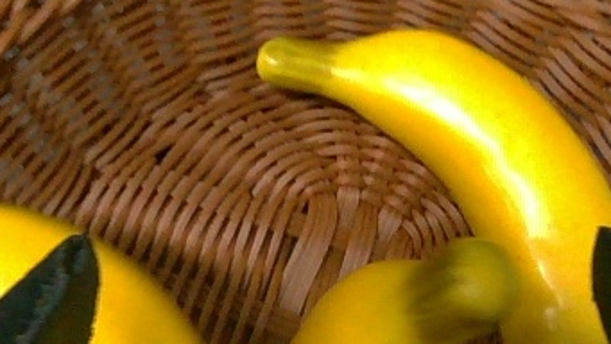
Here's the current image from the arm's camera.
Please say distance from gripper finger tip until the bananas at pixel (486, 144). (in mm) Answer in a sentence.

The bananas at pixel (486, 144) is 120 millimetres away.

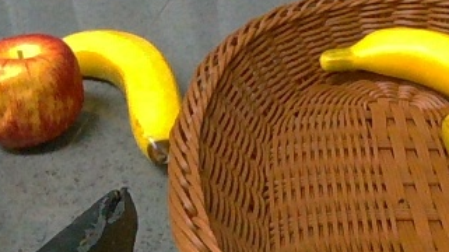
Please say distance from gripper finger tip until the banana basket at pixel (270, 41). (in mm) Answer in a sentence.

The banana basket at pixel (270, 41) is 290 millimetres away.

